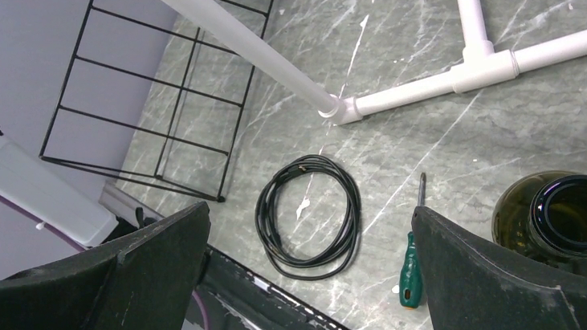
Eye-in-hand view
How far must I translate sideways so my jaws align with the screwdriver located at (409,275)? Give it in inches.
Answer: Roughly 4.1 inches right for the screwdriver located at (409,275).
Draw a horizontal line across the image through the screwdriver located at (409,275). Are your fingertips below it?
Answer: No.
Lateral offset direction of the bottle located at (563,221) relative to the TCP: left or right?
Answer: Right.
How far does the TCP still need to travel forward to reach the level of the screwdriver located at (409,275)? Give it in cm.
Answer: Close to 8.0 centimetres.
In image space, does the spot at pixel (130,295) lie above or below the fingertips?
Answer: The spot at pixel (130,295) appears below the fingertips in the image.
